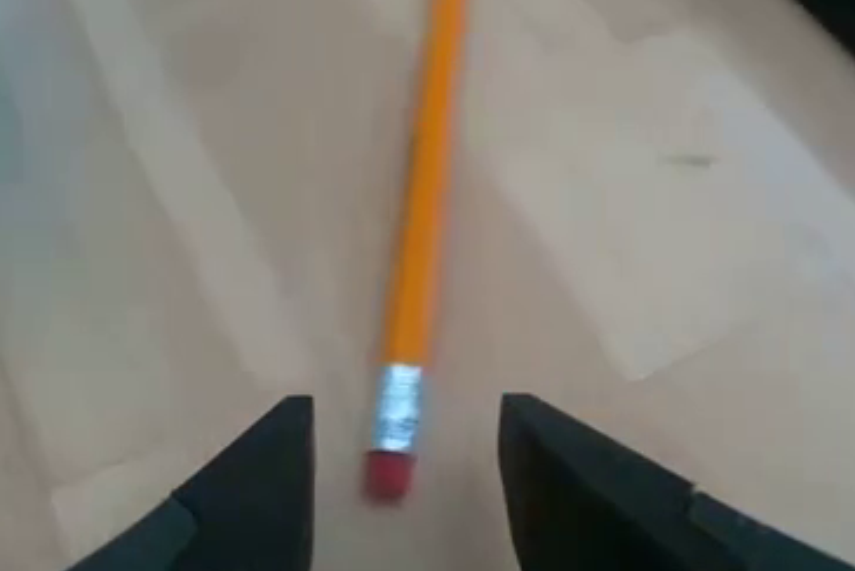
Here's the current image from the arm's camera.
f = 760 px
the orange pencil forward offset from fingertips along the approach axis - 1.2 in
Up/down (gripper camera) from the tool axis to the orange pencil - Up
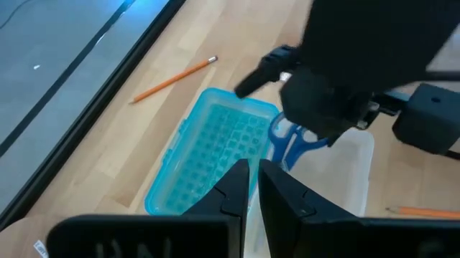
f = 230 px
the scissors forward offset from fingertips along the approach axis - 6.1 in
